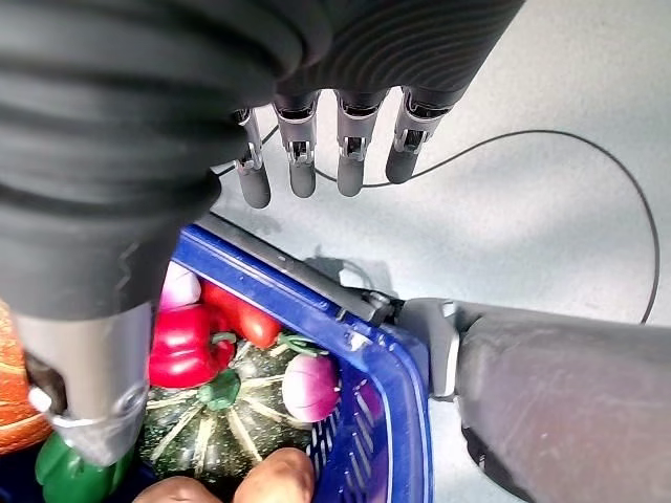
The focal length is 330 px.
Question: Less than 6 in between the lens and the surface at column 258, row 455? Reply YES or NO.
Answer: NO

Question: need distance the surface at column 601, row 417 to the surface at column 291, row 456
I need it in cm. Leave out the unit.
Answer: 27.7

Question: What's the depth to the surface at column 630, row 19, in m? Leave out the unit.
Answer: 0.540

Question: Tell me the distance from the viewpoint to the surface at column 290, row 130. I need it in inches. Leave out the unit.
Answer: 4.9

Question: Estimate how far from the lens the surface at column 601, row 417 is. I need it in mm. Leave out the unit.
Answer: 106

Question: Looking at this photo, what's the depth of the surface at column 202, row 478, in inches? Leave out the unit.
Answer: 12.6

